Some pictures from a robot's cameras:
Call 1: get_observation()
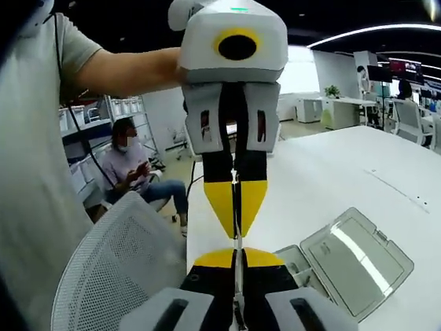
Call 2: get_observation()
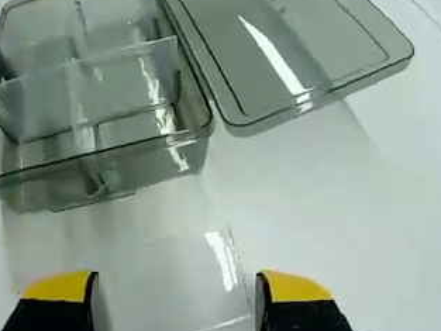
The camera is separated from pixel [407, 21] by 29 centimetres.
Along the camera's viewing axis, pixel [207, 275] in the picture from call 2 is 14 centimetres out.
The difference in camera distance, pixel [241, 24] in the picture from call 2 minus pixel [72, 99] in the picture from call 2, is 2 centimetres.
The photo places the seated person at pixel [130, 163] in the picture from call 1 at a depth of 121 centimetres.
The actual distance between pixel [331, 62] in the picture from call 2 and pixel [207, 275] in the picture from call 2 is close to 13 centimetres.
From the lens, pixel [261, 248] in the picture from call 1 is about 28 centimetres away.
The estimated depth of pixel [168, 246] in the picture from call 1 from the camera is 30 centimetres.
